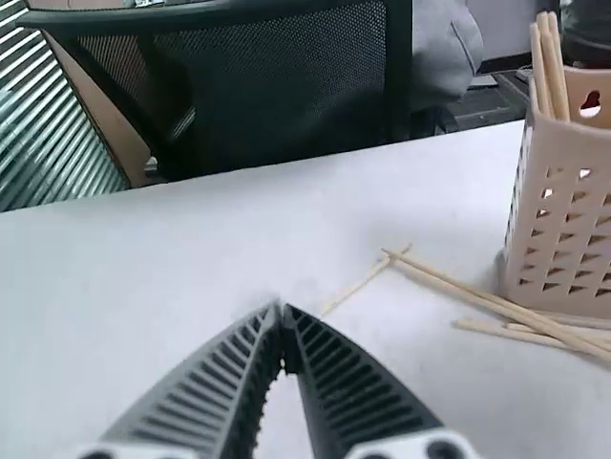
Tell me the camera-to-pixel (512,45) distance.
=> ~81.6 in
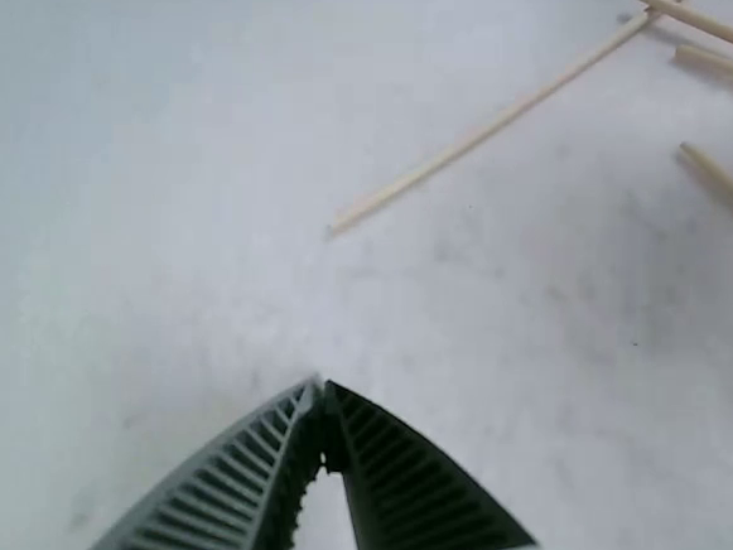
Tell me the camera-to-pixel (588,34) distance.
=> ~10.2 in
